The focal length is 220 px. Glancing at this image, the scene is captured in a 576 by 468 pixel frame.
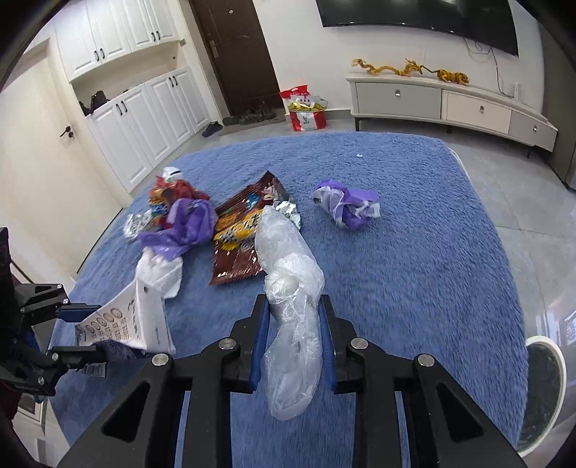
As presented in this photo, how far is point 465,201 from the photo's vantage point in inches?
7.01

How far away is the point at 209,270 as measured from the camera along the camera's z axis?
0.658 feet

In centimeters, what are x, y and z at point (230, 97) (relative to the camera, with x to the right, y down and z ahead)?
(-77.2, -185.0, 226.4)

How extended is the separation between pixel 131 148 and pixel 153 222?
1.969 meters

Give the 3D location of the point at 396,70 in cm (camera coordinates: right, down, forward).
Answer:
(71.2, -119.9, 105.0)

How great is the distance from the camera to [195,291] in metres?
0.188

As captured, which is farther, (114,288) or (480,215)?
(114,288)

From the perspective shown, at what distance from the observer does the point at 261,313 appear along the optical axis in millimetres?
96

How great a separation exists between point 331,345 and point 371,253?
111 mm

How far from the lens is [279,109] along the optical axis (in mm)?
2139

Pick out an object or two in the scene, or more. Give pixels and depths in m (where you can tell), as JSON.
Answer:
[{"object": "red-and-white shopping bag", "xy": [306, 108], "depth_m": 1.425}, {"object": "crumpled white bag", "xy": [160, 270], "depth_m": 0.188}, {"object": "blue rug", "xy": [414, 252], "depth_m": 0.161}, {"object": "brown snack wrapper", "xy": [245, 234], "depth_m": 0.183}, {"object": "crumpled clear plastic bag", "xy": [292, 306]}, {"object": "red snack packet", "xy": [173, 191], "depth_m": 0.201}]

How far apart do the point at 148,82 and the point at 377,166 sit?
240.3 cm

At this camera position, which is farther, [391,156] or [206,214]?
[391,156]

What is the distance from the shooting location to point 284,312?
0.099 m

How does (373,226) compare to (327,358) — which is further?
(373,226)

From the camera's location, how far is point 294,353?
0.087 metres

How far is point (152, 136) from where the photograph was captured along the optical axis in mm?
1645

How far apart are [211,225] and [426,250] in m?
0.194
